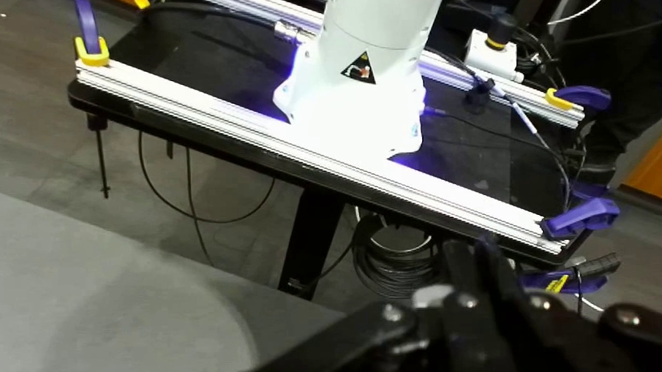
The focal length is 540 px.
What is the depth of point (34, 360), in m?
0.313
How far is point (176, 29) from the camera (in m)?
0.677
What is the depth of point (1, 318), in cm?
32.4
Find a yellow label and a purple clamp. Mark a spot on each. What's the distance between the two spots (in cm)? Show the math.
Yellow label: at (562, 281), depth ≈ 67.8 cm
Purple clamp: at (594, 215), depth ≈ 57.0 cm
Gap in the image plane ≈ 8.2 cm
Depth gap = 67.8 − 57.0 = 10.8 cm
Distance = √(gap in the image plane² + depth gap²) = √(8.2² + 10.8²) = 13.6 cm
